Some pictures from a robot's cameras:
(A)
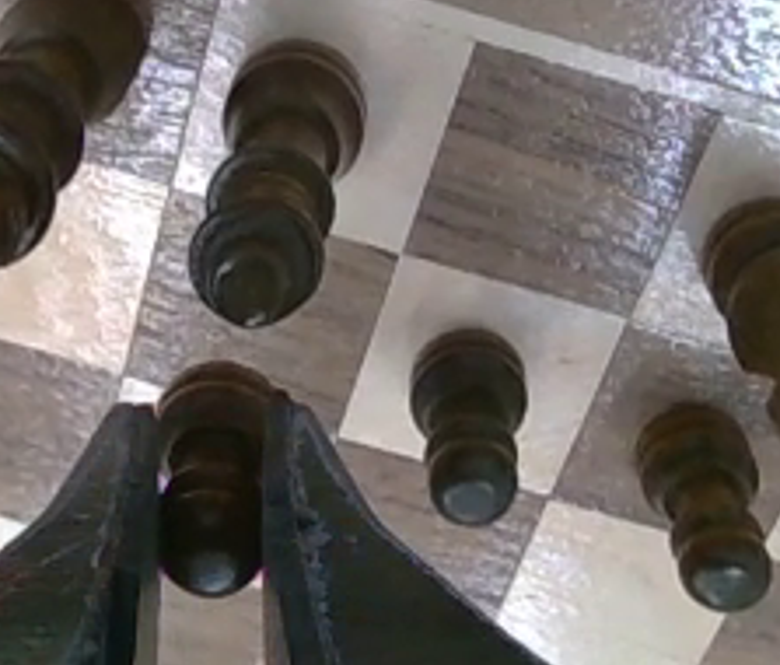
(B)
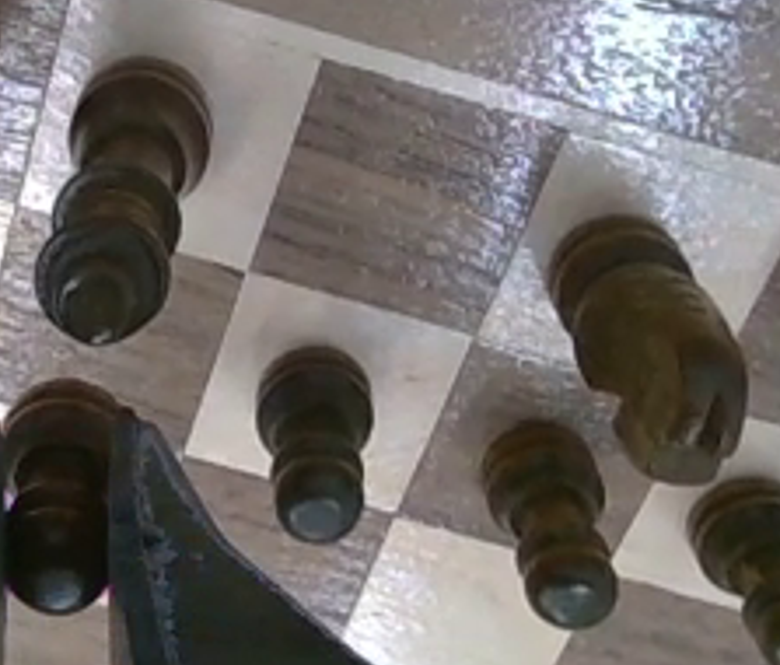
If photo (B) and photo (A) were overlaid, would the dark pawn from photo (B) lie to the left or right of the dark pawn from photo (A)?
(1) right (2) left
(2) left
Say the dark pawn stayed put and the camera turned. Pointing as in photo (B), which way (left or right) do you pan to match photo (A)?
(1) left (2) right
(1) left
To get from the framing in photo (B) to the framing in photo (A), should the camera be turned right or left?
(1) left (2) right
(1) left
